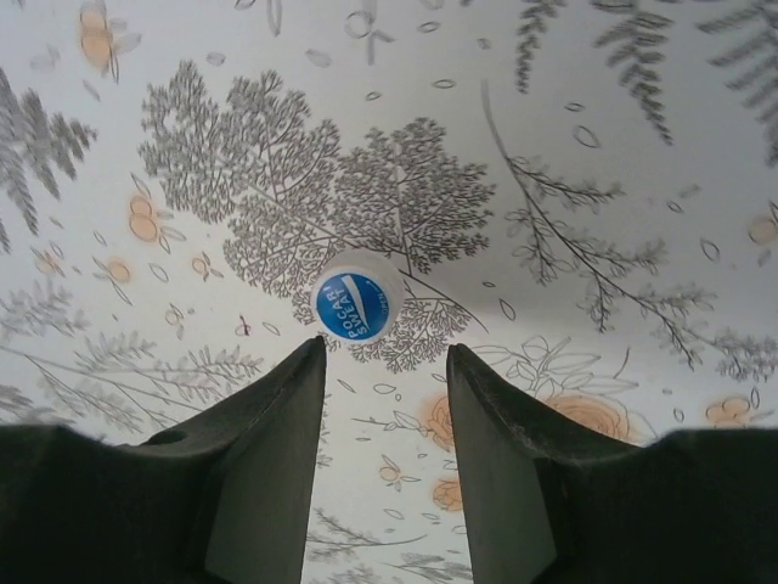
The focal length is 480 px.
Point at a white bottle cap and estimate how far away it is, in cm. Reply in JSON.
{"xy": [358, 295], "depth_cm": 15.4}
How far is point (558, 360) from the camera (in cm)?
16.8
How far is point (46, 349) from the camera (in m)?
0.211
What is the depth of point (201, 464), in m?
0.052
